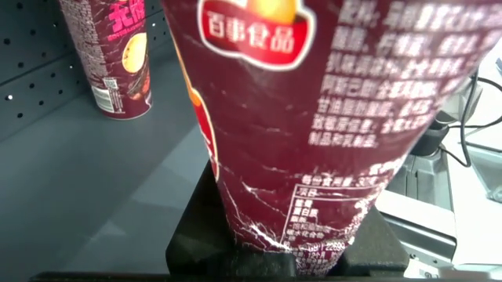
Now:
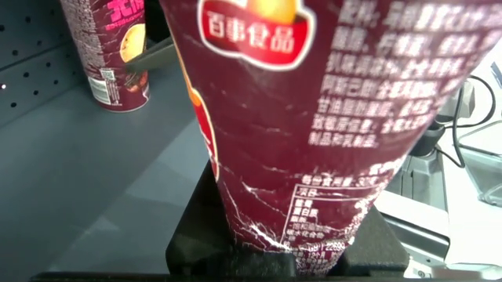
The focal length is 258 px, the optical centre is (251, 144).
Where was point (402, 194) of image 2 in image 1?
[407, 195]
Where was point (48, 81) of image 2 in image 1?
[53, 91]
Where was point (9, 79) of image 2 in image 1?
[16, 90]
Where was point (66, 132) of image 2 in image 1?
[71, 141]
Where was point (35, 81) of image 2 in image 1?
[40, 92]
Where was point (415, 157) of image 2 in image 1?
[419, 156]
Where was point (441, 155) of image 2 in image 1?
[446, 154]
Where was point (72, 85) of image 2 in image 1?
[76, 94]
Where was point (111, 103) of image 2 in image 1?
[115, 111]
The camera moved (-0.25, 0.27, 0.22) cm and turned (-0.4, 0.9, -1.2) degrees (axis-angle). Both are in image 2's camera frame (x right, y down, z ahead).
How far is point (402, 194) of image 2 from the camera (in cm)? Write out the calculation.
Same point in image 1: (407, 195)
Lens distortion: small
With the camera's turn undone = (407, 195) rotated by (0.4, -0.9, 1.2) degrees = (400, 196)
Shift in x = 400 − 402 = -2 px, too small to triangulate
Depth by eye ≈ 45.1 cm
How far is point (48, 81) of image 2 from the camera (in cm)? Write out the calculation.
Same point in image 1: (53, 91)
Lens distortion: small
With the camera's turn undone = (53, 91) rotated by (0.4, -0.9, 1.2) degrees = (47, 84)
Shift in y = 84 − 81 = 3 px, too small to triangulate
Depth by eye ≈ 28.2 cm
